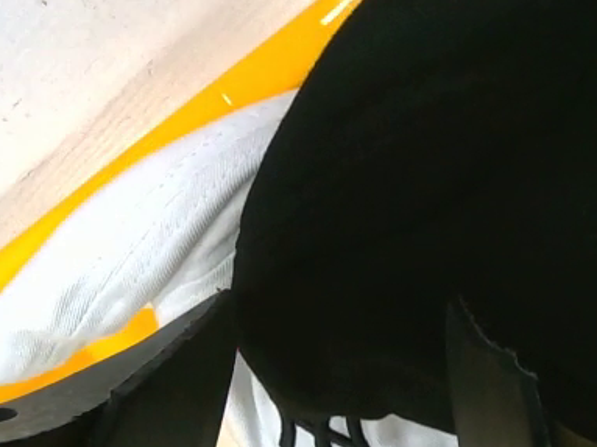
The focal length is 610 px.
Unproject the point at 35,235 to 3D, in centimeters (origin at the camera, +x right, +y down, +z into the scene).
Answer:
(-7.6, 0.4, 18.5)

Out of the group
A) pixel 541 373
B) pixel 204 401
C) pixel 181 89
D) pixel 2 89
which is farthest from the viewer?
pixel 2 89

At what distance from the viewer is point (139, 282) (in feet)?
0.53

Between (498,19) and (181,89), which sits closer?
(498,19)

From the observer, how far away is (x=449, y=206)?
135 millimetres

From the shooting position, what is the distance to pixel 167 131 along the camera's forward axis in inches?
6.16

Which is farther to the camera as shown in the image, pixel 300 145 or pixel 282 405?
pixel 282 405

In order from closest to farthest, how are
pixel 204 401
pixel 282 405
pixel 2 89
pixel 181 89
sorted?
pixel 204 401 < pixel 282 405 < pixel 181 89 < pixel 2 89

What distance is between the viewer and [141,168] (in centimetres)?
15.1

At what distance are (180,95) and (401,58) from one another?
0.410 feet

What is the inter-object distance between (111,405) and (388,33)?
7.8cm

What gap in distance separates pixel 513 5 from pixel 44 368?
0.17m

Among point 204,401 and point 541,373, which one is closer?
point 541,373

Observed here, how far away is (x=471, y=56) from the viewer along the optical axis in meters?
0.11

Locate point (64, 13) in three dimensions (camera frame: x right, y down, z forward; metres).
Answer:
(-0.080, -0.072, 0.221)

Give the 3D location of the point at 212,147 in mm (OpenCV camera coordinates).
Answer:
(-19, -17, 142)

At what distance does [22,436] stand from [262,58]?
0.10m

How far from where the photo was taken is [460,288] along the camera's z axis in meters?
0.15

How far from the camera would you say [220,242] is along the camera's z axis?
15.3 centimetres

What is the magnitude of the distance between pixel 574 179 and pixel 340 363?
0.247 feet

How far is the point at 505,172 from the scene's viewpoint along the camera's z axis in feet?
0.42

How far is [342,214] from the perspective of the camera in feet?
0.45

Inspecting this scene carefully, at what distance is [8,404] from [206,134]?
0.245ft
